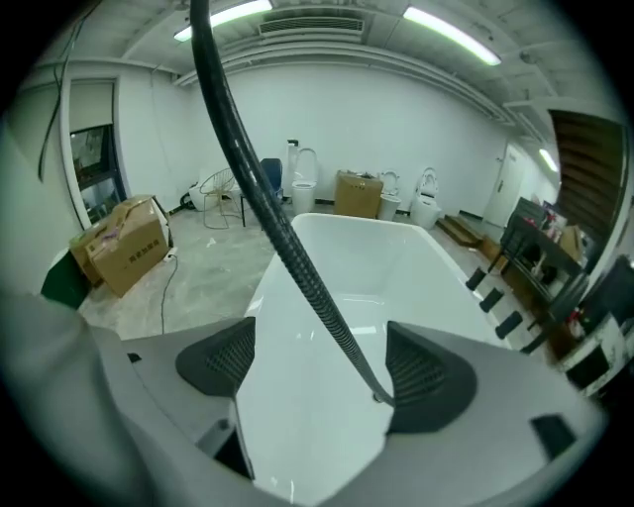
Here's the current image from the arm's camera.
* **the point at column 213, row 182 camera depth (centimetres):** 232.3
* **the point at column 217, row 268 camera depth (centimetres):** 118.1
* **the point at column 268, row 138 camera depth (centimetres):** 209.0
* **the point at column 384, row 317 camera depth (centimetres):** 75.9
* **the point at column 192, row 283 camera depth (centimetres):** 101.0
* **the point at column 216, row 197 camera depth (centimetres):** 224.9
